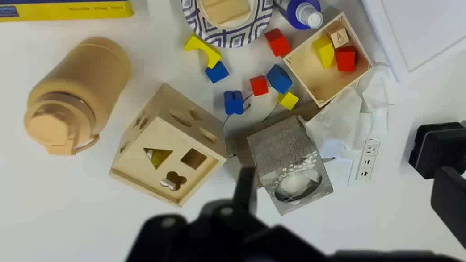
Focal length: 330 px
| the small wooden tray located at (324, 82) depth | 69.0 cm |
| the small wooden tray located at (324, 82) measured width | 14.0 cm |
